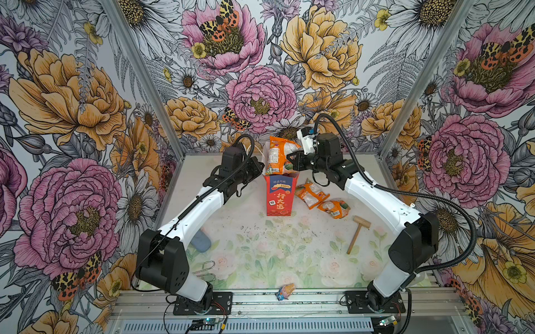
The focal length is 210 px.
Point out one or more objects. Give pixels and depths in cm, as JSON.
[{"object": "wooden mallet", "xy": [362, 222], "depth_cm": 94.2}, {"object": "blue grey oval sponge", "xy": [202, 243], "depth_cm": 87.9}]
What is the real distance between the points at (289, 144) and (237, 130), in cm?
45.6
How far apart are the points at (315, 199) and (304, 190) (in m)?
0.069
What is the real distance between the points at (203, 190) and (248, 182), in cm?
22.2
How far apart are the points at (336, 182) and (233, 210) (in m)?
0.565
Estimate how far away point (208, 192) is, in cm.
55.0
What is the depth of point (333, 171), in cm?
60.2
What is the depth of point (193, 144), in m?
1.229
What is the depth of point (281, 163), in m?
0.815
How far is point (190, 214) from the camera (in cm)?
50.0
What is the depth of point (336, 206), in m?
0.919
